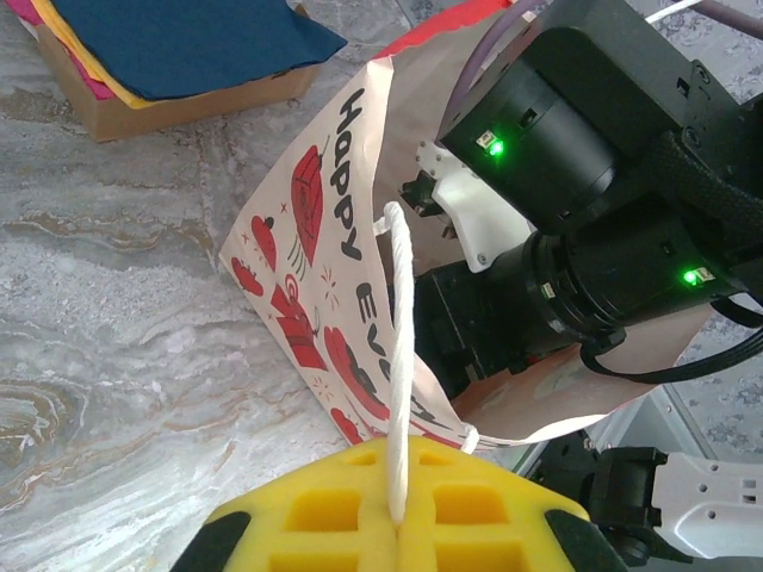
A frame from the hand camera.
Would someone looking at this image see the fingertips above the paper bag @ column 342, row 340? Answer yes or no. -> No.
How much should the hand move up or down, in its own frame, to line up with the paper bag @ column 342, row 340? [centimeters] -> Shift 3.8 centimeters down.
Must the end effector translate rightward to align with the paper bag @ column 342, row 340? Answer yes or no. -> No
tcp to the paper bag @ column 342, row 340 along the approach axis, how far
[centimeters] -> Roughly 10.6 centimeters ahead of the tips.
